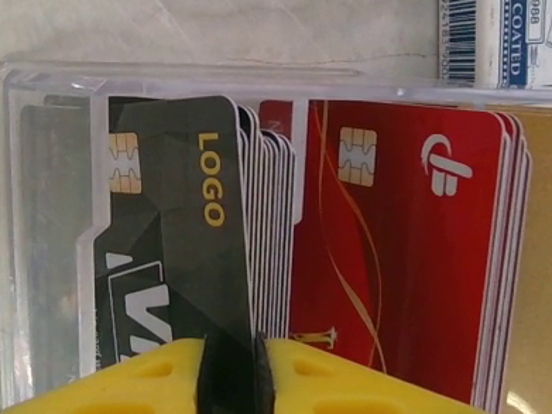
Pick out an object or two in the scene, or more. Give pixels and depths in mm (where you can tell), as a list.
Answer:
- clear tray (7, 243)
- credit cards (415, 243): 102 mm
- dark card (182, 228): 91 mm

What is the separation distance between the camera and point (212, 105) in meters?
0.08

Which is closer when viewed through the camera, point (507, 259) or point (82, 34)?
point (507, 259)

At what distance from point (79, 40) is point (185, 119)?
0.174 ft

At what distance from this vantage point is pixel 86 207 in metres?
0.13

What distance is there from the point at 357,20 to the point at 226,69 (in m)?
0.04

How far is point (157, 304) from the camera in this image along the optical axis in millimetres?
97

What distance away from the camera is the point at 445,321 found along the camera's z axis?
0.10m

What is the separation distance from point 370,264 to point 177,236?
0.128ft

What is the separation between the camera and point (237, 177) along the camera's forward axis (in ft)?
0.28

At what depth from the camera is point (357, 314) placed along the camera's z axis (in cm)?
11.3

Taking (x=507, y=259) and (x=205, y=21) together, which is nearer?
(x=507, y=259)

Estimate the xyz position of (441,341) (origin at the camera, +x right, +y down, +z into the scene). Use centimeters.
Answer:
(2.8, 2.3, 10.1)

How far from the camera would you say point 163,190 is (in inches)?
3.57

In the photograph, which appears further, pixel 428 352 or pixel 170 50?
pixel 170 50

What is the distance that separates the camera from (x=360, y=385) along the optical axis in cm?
7.6

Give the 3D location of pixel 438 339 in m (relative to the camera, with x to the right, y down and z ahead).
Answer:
(0.028, 0.023, 0.101)

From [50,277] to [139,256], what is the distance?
0.05 metres
